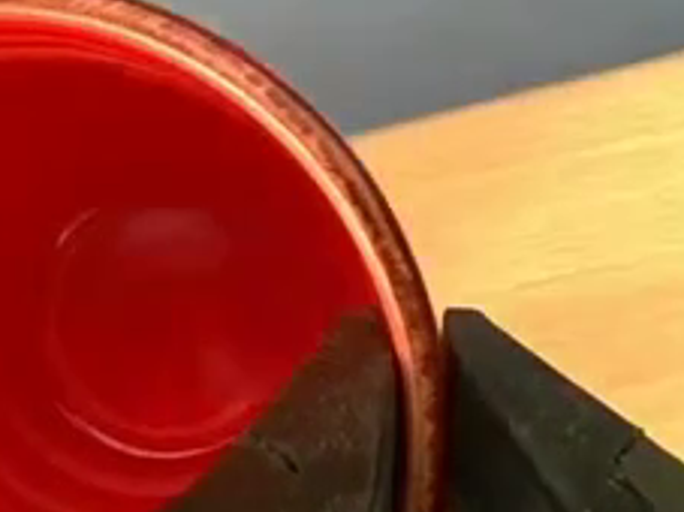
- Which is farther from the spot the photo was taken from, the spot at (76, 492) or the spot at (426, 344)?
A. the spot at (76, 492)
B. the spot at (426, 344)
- A
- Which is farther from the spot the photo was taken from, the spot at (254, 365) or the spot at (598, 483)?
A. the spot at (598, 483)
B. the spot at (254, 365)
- B
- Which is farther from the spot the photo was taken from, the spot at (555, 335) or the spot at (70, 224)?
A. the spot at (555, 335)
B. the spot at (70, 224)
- A
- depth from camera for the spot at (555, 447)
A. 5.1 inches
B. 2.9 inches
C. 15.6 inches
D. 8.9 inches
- B
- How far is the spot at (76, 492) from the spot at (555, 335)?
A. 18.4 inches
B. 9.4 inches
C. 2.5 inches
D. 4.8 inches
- D
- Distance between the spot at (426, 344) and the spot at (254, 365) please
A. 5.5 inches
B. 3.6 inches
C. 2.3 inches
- C
